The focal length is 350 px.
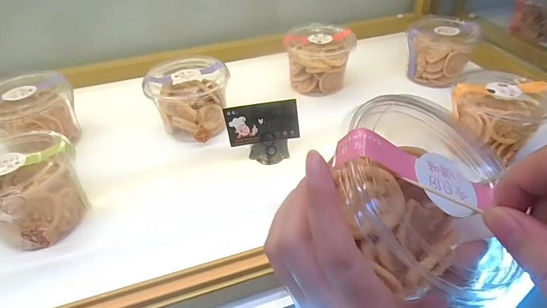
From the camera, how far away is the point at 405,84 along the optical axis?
0.635 metres

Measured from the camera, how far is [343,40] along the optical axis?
0.580 m

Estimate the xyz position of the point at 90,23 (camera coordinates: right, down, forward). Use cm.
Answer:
(-45.9, -32.6, 87.7)

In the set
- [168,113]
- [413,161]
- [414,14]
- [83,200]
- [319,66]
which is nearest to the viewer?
[413,161]

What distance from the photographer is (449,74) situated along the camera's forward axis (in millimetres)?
588

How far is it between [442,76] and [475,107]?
187 millimetres

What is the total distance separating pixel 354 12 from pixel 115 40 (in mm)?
639

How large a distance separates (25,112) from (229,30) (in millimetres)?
698

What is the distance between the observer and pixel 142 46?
0.960 m

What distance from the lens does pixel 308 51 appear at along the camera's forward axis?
56.2 cm

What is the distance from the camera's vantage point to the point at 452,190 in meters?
0.184

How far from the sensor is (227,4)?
100.4 cm

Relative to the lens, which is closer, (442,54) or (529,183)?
(529,183)

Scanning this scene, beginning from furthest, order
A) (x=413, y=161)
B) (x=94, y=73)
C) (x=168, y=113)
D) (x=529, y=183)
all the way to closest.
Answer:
(x=94, y=73)
(x=168, y=113)
(x=413, y=161)
(x=529, y=183)

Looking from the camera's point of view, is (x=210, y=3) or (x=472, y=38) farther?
(x=210, y=3)

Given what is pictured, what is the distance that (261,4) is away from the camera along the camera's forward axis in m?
1.018

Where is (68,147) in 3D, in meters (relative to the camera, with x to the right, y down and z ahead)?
(-0.219, -0.007, 0.373)

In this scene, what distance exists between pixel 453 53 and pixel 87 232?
72.9 cm

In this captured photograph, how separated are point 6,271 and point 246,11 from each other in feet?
2.746

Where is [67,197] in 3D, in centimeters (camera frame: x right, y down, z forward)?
(-22.5, 4.7, 38.1)

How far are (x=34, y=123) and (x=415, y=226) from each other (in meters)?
0.472

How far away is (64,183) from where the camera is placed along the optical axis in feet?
1.229

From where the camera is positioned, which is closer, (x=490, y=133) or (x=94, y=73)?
(x=490, y=133)
